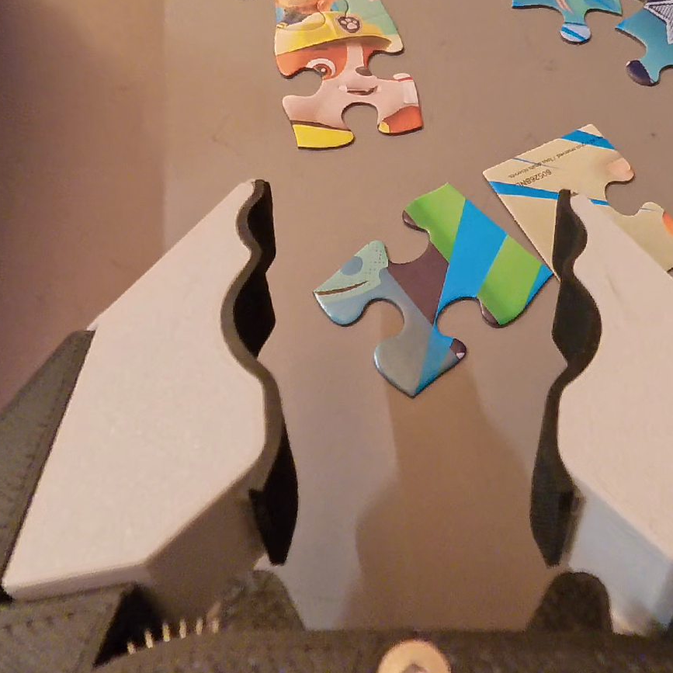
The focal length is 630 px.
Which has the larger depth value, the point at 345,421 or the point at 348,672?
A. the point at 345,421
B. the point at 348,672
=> A.
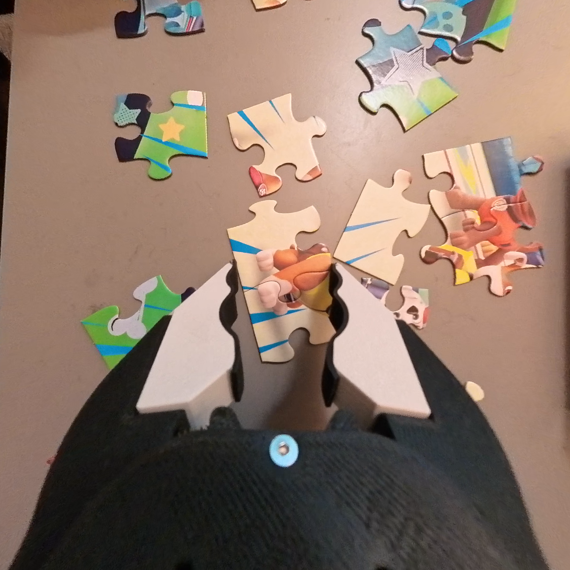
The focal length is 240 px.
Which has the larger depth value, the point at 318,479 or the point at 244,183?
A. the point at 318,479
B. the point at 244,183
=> B.
